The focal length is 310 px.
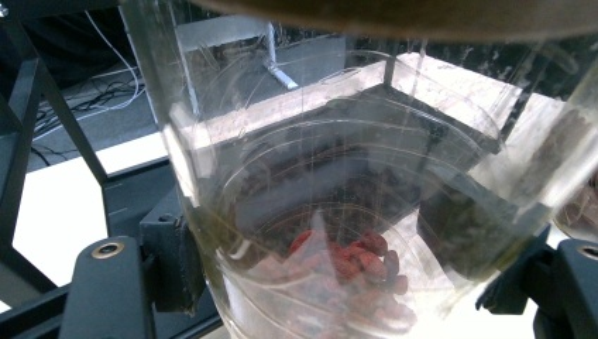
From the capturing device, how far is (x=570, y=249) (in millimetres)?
66

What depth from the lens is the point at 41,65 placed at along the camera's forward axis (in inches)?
9.04

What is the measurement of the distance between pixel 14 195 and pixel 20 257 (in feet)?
0.09

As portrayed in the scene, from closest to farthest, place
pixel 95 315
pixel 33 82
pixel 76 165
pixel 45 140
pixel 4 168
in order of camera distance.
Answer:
pixel 95 315 → pixel 4 168 → pixel 33 82 → pixel 76 165 → pixel 45 140

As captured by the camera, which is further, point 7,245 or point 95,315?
point 7,245

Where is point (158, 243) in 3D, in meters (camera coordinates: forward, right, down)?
(0.071, -0.033, 0.017)

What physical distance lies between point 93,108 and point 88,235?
6.127ft

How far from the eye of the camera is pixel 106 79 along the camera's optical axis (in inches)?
74.22

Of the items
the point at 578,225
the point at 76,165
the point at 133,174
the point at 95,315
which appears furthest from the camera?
the point at 76,165

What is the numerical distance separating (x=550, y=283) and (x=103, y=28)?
2184mm

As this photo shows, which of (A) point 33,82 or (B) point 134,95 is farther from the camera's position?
(B) point 134,95

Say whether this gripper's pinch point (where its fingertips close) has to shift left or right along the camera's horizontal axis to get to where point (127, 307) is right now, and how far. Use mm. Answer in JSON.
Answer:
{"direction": "left", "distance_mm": 39}

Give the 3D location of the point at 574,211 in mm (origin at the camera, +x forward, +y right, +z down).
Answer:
(245, 222, 33)

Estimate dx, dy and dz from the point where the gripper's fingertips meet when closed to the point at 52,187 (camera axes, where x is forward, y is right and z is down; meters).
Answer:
(0.206, -0.269, 0.011)

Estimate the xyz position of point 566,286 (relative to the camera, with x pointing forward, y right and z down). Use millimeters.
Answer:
(61, 53, 23)

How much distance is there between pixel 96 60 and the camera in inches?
71.40

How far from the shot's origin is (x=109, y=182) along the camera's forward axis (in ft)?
1.02

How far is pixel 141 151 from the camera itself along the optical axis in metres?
0.37

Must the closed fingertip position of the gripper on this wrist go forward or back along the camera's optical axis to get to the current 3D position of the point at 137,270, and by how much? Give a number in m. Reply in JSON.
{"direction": "back", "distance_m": 0.054}

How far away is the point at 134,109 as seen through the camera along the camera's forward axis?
68.75 inches

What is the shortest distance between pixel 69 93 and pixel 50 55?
0.23 metres

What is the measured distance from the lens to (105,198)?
295mm

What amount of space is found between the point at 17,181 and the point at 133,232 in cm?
14.6

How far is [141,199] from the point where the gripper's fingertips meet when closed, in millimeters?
241

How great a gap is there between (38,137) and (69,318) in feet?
7.01

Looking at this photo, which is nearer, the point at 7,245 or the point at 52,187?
the point at 7,245

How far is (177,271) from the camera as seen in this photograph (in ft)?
0.24
